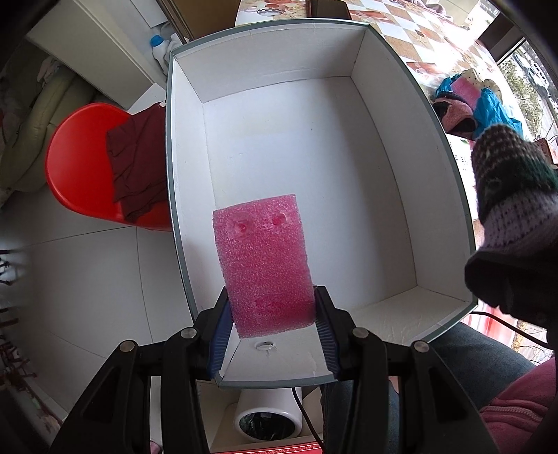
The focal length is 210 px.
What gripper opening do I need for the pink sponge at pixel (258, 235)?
42 millimeters
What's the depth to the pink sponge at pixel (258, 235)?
102 millimeters
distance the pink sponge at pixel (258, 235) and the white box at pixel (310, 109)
193 millimeters
